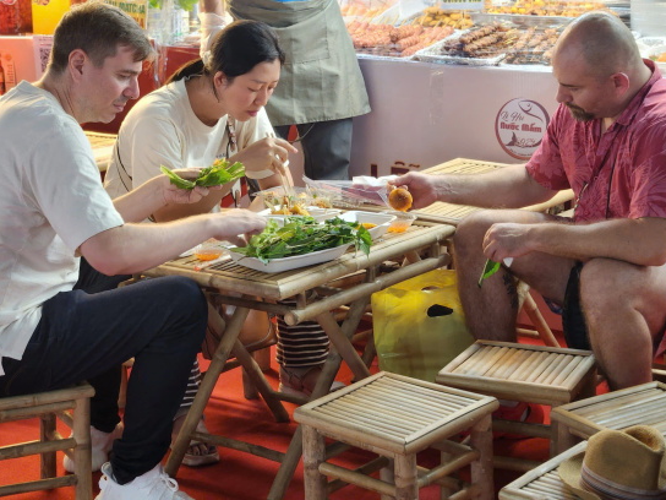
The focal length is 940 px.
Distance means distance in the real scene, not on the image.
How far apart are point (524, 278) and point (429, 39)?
1.85 m

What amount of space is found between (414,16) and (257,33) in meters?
1.96

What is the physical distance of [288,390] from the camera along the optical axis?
386 cm

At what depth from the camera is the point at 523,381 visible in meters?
2.77

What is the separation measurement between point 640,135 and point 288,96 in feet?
6.51

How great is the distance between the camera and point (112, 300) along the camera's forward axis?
2.68m

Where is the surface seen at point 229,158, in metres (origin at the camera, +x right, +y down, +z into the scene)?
(-0.39, -0.35, 3.56)

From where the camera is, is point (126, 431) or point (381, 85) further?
point (381, 85)

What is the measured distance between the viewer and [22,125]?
8.07ft

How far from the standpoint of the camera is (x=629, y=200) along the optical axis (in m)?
3.18

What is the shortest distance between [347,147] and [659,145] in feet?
6.62

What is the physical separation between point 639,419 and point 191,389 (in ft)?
5.35

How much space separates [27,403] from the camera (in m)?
2.59

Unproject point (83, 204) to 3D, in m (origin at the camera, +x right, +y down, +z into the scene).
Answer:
(-0.64, -0.12, 2.41)

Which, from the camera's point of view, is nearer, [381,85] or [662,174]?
[662,174]

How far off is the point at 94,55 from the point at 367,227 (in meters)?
1.01

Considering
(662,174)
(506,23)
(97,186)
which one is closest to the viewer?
(97,186)

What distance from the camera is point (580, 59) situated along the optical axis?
123 inches

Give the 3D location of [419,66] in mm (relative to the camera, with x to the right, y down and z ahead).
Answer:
(424, -900, 4648)

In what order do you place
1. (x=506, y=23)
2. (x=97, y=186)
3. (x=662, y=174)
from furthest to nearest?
(x=506, y=23) > (x=662, y=174) > (x=97, y=186)

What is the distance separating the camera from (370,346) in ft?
11.7

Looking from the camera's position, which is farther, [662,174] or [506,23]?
[506,23]

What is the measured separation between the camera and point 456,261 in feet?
11.5
